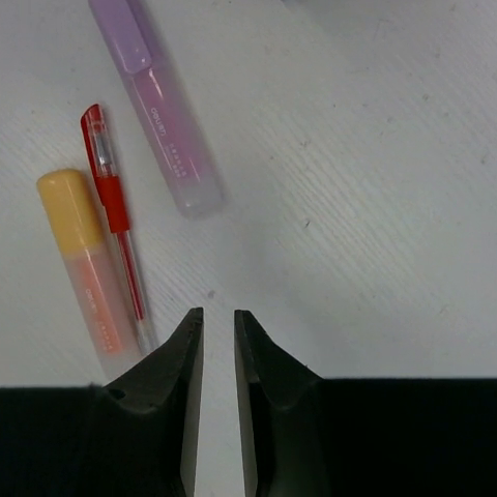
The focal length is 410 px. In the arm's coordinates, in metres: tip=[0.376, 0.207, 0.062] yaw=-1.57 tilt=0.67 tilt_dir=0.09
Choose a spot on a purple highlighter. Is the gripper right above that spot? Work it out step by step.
Purple highlighter: at (123, 21)
Going straight down, the gripper lands at: (226, 270)
Error right in the image ≈ -0.048 m
Error up in the image ≈ 0.125 m
Image right, in the arm's axes = (cos(yaw), sin(yaw)) = (cos(-1.57), sin(-1.57)) = (0.001, -1.000)
Image up, in the arm's axes = (-sin(yaw), cos(yaw)) = (1.000, 0.001)
Move = error right × image right + error up × image up = -0.048 × (0.001, -1.000) + 0.125 × (1.000, 0.001) = (0.125, 0.048) m
New position = tip + move = (0.376, 0.207) + (0.125, 0.048) = (0.501, 0.255) m
Length of the move = √(0.125² + 0.048²) = 0.134 m
Lined up (within 0.02 m)? 0.134 ≥ 0.02, so no
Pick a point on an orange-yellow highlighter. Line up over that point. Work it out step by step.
Orange-yellow highlighter: at (65, 196)
Going straight down, the gripper lands at: (226, 270)
Error right in the image ≈ -0.080 m
Error up in the image ≈ 0.041 m
Image right, in the arm's axes = (cos(yaw), sin(yaw)) = (cos(-1.57), sin(-1.57)) = (0.001, -1.000)
Image up, in the arm's axes = (-sin(yaw), cos(yaw)) = (1.000, 0.001)
Move = error right × image right + error up × image up = -0.080 × (0.001, -1.000) + 0.041 × (1.000, 0.001) = (0.041, 0.080) m
New position = tip + move = (0.376, 0.207) + (0.041, 0.080) = (0.417, 0.287) m
Length of the move = √(0.041² + 0.080²) = 0.090 m
Lined up before moving (within 0.02 m)? 0.090 ≥ 0.02, so no
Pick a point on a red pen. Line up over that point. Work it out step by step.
Red pen: at (93, 121)
Going straight down, the gripper lands at: (226, 270)
Error right in the image ≈ -0.068 m
Error up in the image ≈ 0.079 m
Image right, in the arm's axes = (cos(yaw), sin(yaw)) = (cos(-1.57), sin(-1.57)) = (0.001, -1.000)
Image up, in the arm's axes = (-sin(yaw), cos(yaw)) = (1.000, 0.001)
Move = error right × image right + error up × image up = -0.068 × (0.001, -1.000) + 0.079 × (1.000, 0.001) = (0.079, 0.068) m
New position = tip + move = (0.376, 0.207) + (0.079, 0.068) = (0.455, 0.275) m
Length of the move = √(0.079² + 0.068²) = 0.104 m
Lined up before moving (within 0.02 m)? 0.104 ≥ 0.02, so no
